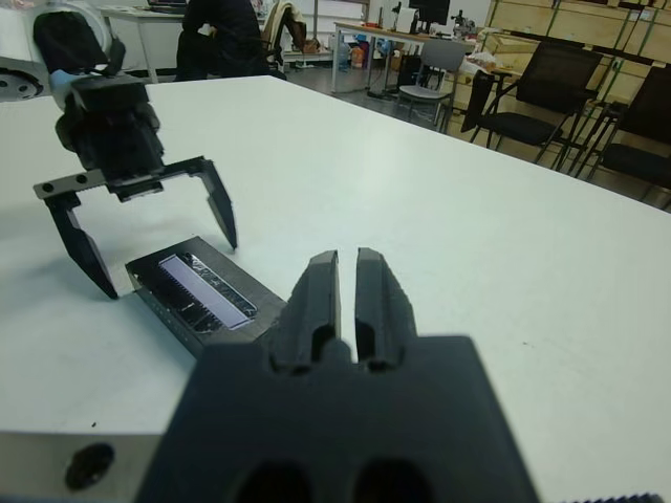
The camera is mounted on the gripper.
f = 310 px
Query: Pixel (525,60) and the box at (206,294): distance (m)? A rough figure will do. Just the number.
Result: 2.83
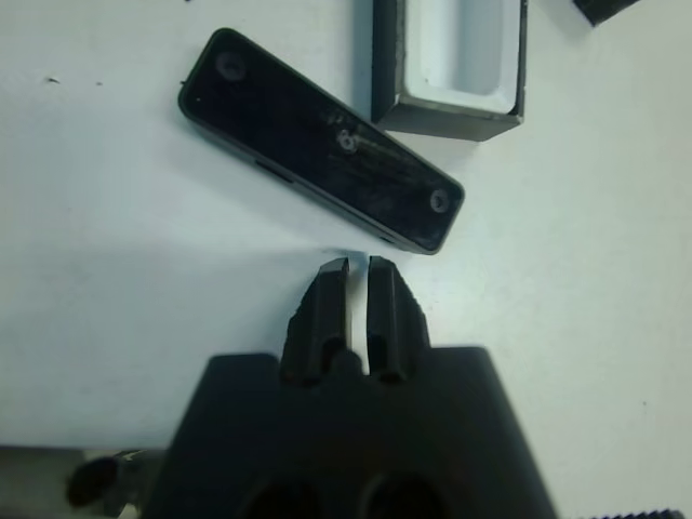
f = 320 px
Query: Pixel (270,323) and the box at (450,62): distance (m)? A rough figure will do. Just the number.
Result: 0.12
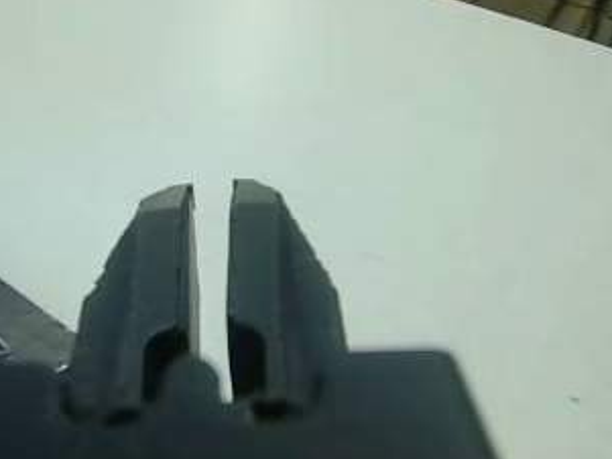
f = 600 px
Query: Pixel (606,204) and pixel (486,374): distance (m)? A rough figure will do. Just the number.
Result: 0.16
